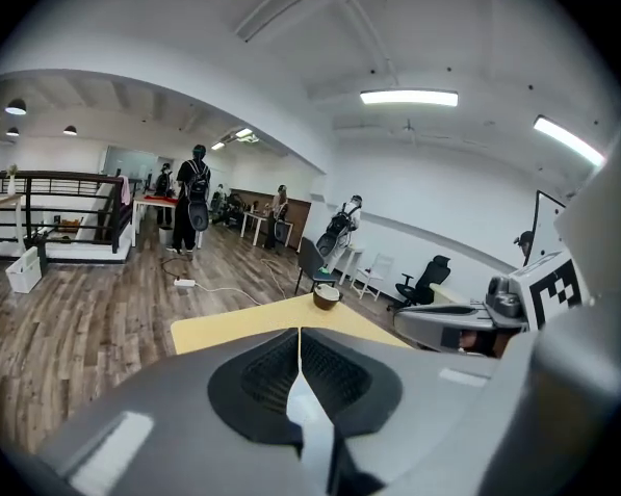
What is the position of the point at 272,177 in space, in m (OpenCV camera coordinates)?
(-1.348, -2.541, 5.231)

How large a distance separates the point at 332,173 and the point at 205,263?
11.178 feet

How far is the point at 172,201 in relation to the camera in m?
2.034

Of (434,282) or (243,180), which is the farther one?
(243,180)

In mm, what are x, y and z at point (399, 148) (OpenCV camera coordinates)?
(1901, -2098, 2774)

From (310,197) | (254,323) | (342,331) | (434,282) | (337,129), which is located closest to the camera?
(254,323)

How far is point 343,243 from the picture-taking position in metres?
2.683

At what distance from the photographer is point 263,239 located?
4.701 metres

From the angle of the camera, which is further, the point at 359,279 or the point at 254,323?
the point at 359,279

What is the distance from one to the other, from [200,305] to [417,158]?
4203 millimetres

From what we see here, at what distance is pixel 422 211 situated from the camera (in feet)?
8.620

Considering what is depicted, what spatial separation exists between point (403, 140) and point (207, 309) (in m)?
4.350

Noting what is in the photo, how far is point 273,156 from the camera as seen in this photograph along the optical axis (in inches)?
204.00

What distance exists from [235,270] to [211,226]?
3.195m

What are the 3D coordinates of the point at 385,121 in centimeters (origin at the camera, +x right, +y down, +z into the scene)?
(150.7, -249.8, 247.4)

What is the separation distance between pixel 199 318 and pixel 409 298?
9.023 feet

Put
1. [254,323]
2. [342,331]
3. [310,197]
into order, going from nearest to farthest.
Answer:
[254,323]
[342,331]
[310,197]

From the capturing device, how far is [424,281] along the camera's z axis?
244.4 centimetres

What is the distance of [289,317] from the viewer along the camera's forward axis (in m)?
0.469

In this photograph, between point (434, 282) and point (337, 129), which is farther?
point (337, 129)

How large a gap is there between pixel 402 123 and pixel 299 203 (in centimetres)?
327.5

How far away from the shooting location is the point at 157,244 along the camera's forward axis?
2.005m

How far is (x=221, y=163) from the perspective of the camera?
17.509 ft
